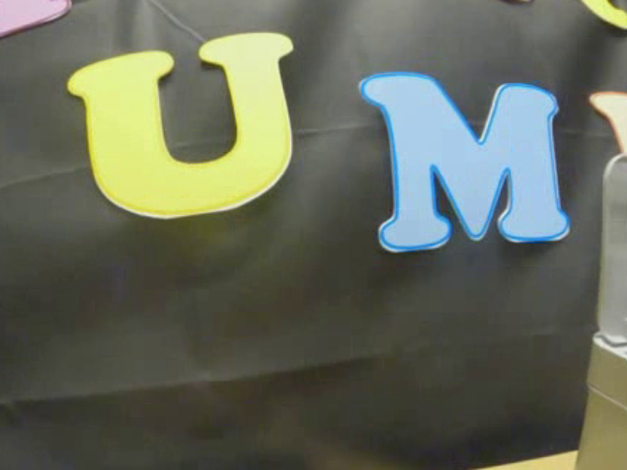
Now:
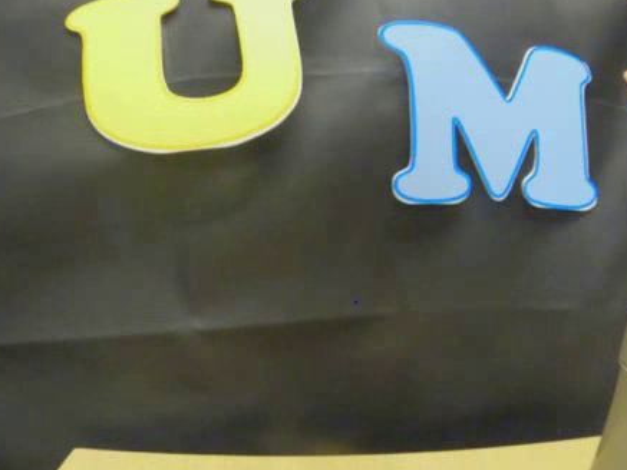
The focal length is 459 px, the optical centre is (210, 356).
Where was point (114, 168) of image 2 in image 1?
[123, 232]
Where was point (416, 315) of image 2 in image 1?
[408, 353]
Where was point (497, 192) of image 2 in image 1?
[475, 232]
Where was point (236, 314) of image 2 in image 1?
[242, 363]
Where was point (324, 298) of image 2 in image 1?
[323, 344]
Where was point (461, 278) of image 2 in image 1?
[447, 316]
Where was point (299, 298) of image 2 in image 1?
[299, 345]
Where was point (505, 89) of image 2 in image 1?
[478, 132]
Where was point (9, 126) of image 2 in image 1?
[20, 192]
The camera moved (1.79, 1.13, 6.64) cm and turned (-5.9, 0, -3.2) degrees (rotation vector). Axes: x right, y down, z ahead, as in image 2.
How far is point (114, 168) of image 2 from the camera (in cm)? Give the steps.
In image 1: (123, 232)
Lens distortion: too large to triangulate
Estimated depth ≈ 69.2 cm
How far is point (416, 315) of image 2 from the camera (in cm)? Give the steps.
In image 1: (408, 353)
Lens distortion: too large to triangulate
Estimated depth ≈ 72.9 cm
